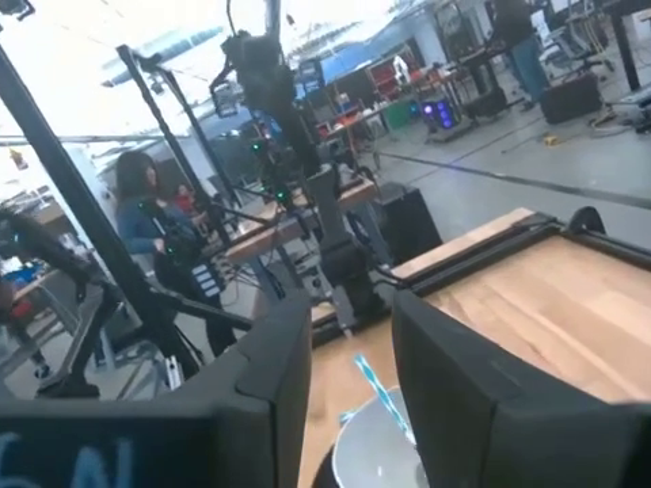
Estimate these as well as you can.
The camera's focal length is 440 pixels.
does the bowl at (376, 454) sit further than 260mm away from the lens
yep
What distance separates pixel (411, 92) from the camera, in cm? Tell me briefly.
Pixel (411, 92) is at a depth of 517.3cm.
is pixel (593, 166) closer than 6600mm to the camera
yep
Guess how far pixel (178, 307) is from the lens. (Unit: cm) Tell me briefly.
The distance from the camera to pixel (178, 307) is 81.5cm.
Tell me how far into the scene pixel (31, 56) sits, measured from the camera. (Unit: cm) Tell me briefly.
The depth of pixel (31, 56) is 323.7cm.
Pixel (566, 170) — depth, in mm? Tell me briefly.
In camera coordinates, pixel (566, 170) has a depth of 3758mm.
